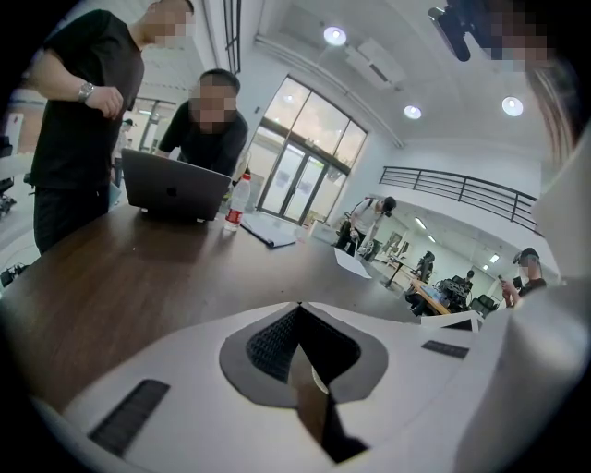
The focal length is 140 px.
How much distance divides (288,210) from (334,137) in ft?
9.378

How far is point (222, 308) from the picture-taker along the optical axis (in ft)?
0.742

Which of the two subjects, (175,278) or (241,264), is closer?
(175,278)

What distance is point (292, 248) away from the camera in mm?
630

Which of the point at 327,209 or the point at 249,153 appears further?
the point at 327,209

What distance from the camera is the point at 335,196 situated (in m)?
4.803

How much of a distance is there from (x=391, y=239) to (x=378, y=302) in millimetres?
6271

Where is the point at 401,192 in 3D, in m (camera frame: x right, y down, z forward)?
(3.462, -1.409, 3.936)

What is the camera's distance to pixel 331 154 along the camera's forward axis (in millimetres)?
4141

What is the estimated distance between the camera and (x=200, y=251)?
0.335 meters

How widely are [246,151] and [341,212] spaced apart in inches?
139.64

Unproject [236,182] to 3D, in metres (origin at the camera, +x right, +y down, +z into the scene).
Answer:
(-1.395, -1.207, 2.962)

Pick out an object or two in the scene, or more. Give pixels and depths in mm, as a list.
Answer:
- bottle (237,201): 494 mm
- laptop (175,184): 299 mm

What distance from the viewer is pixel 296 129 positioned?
352.1 centimetres

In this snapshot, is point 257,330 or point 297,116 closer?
point 257,330

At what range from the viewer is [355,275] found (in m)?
0.650

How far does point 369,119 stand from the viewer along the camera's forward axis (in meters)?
3.625

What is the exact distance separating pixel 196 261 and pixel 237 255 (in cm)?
12.7
